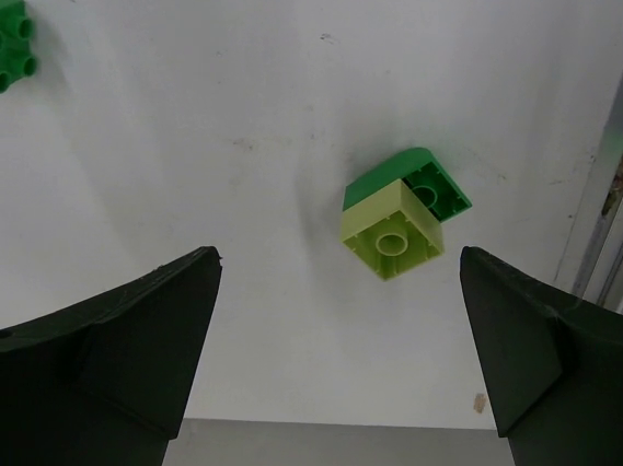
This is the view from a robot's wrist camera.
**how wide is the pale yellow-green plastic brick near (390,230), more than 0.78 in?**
yes

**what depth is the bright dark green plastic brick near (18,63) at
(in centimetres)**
16.7 cm

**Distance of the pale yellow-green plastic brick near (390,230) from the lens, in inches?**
6.6 in

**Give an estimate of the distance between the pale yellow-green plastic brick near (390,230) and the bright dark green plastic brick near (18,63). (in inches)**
6.3 in

